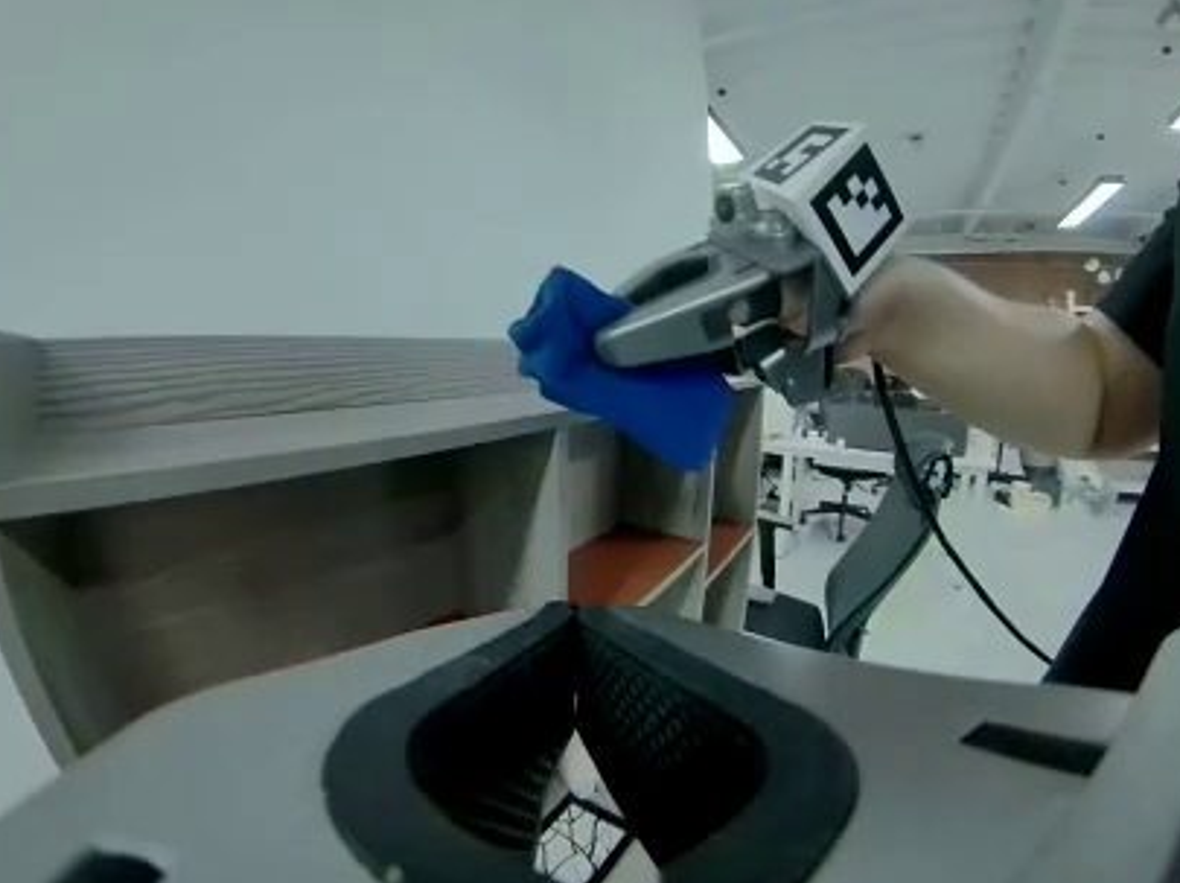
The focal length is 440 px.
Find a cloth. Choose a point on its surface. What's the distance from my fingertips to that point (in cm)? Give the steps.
Where the fingertips would meet: at (597, 592), depth ≈ 11.0 cm
Cloth: at (619, 377), depth ≈ 24.8 cm
Forward = object depth - fingertip depth = 24.8 - 11.0 = 13.8 cm
Right of the fingertips ≈ 2.2 cm
Down from the fingertips ≈ -6.1 cm
Straight-line distance = √(forward² + right² + down²) = √(13.8² + 2.2² + (-6.1)²) = 15.2 cm
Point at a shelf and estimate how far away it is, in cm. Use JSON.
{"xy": [246, 412], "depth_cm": 24.8}
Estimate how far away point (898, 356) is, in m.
0.250
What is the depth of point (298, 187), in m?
0.279
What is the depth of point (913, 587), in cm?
218.1
